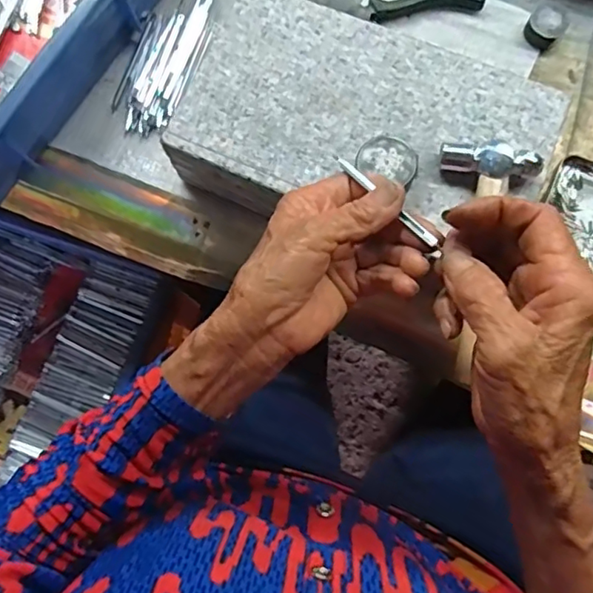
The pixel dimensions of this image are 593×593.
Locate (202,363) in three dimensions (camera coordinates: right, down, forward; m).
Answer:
(-0.048, 0.034, 0.287)

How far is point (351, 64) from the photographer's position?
39.3cm

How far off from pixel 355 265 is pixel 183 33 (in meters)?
0.294

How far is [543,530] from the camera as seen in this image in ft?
0.878

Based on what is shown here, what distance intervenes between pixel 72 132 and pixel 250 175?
0.197m

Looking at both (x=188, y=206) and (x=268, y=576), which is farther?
(x=188, y=206)

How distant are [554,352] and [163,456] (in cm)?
20.1

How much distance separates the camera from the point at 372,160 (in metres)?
0.357

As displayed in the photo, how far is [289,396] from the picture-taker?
0.512 meters

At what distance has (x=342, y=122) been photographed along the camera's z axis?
1.264ft

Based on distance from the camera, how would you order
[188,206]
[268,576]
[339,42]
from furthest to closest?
[188,206] > [339,42] > [268,576]

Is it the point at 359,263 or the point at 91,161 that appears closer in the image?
the point at 359,263

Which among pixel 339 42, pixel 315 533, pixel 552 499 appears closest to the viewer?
pixel 552 499

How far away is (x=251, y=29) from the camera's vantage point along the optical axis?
1.318 feet

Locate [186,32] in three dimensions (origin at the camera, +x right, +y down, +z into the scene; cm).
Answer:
(-9.4, -22.6, 47.7)

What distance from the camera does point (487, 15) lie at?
0.481 metres

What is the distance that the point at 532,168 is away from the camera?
361mm

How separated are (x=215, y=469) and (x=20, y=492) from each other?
157mm

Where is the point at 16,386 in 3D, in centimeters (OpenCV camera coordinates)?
(-35.9, 11.6, 72.3)

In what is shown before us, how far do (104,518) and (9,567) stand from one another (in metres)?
0.049

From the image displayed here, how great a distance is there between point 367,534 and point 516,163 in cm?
24.8

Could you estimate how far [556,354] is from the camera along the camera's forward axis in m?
0.234
